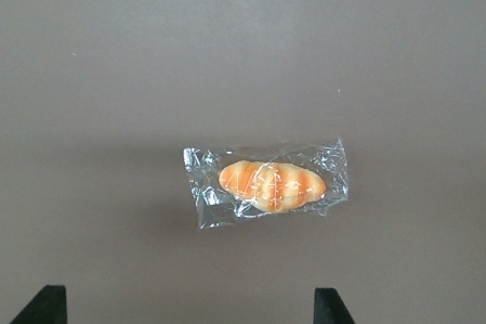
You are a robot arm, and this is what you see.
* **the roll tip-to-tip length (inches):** 5.2
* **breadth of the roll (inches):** 2.4
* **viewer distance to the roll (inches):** 20.0
